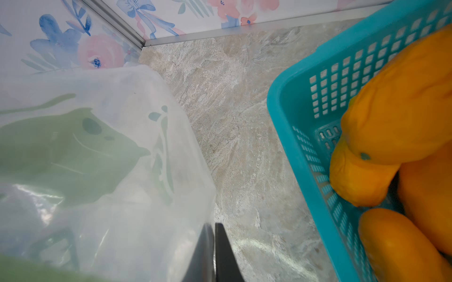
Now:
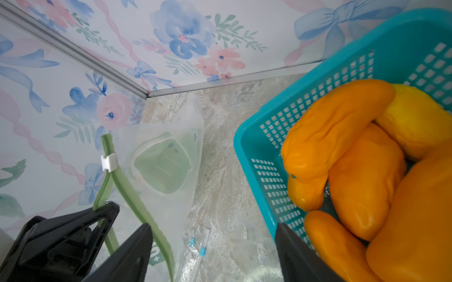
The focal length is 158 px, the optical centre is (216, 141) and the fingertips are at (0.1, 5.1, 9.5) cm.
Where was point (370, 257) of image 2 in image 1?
out of view
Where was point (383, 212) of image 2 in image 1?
out of view
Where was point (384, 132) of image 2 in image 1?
out of view
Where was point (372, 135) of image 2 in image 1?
out of view
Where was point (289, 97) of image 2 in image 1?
[370, 33]
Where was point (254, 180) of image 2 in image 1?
[299, 155]
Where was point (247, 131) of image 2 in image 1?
[291, 83]
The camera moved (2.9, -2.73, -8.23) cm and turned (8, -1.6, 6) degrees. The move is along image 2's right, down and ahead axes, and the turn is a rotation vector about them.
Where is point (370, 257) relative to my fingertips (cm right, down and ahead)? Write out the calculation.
Same point in image 1: out of view, so can't triangulate
Estimated depth: about 17.1 cm
Right of the camera: about 16.8 cm
Down from the camera: about 11.7 cm
Offset = (right, down, depth) - fingertips = (16.8, 11.7, 17.1) - (0.1, 5.1, 9.5) = (16.7, 6.6, 7.6) cm
Would closing now pinch that exact spot? no
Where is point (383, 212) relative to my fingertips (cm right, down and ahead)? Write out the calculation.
Same point in image 1: out of view, so can't triangulate
Estimated depth: about 18.1 cm
Right of the camera: about 19.2 cm
Down from the camera: about 7.6 cm
Offset = (right, down, depth) - fingertips = (19.2, 7.6, 18.1) - (0.1, 5.1, 9.5) = (19.1, 2.5, 8.6) cm
Would closing now pinch that exact spot? no
